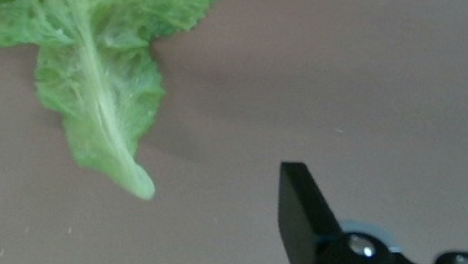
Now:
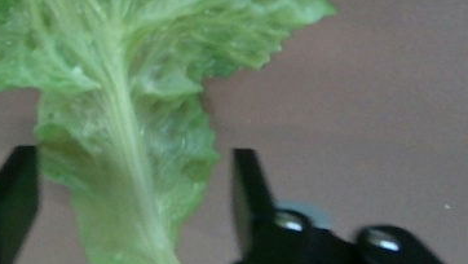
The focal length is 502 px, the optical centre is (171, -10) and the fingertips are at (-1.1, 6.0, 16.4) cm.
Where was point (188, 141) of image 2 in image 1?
[140, 80]
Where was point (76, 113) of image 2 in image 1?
[62, 60]
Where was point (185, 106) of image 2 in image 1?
[138, 56]
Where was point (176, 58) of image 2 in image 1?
[129, 23]
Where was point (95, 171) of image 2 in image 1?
[76, 100]
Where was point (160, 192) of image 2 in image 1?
[121, 114]
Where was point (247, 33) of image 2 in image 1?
[179, 5]
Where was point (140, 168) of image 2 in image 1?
[104, 95]
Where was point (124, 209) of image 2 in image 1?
[96, 123]
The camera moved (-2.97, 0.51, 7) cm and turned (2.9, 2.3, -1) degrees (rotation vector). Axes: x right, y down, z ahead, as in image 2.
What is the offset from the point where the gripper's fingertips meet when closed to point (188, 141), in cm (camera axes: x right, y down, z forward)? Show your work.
In image 1: (140, 80)
Lens distortion: small
Corrected for the turn = (140, 80) rotated by (-2.9, -2.3, 1) degrees = (117, 106)
Parallax in x = 117 - 188 = -71 px
Pixels from centre = 117 - 171 = -54 px
Depth = (focal length × move right - pixels from centre × move ahead) / parallax = (502 × (-2.97) - (-54) × 7) / (-71) = (-1490.94 - (-378)) / (-71) = -1112.94 / (-71) = 15.7 cm
Right of the camera = (x - centre x) × depth / focal length = (188 - 171) × 15.7 / 502 = 0.5 cm
Down from the camera = (y - centre y) × depth / focal length = (141 - (-10)) × 15.7 / 502 = 4.7 cm
From the fingertips = (right, down, depth) - fingertips = (0.5, 4.7, 15.7) - (-1.1, 6.0, 16.4) = (1.6, -1.3, -0.7) cm
Would the fingertips close on that exact spot? maybe
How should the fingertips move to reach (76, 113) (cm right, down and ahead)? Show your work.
In image 1: (62, 60)
Lens distortion: small
Corrected for the turn = (62, 60) rotated by (-2.9, -2.3, 1) degrees = (38, 85)
Parallax in x = 38 - 76 = -38 px
Pixels from centre = 38 - 171 = -133 px
Depth = (focal length × move right - pixels from centre × move ahead) / parallax = (502 × (-2.97) - (-133) × 7) / (-38) = (-1490.94 - (-931)) / (-38) = -559.94 / (-38) = 14.7 cm
Right of the camera = (x - centre x) × depth / focal length = (76 - 171) × 14.7 / 502 = -2.8 cm
Down from the camera = (y - centre y) × depth / focal length = (113 - (-10)) × 14.7 / 502 = 3.6 cm
From the fingertips = (right, down, depth) - fingertips = (-2.8, 3.6, 14.7) - (-1.1, 6.0, 16.4) = (-1.7, -2.4, -1.7) cm
Would the fingertips close on that exact spot? no
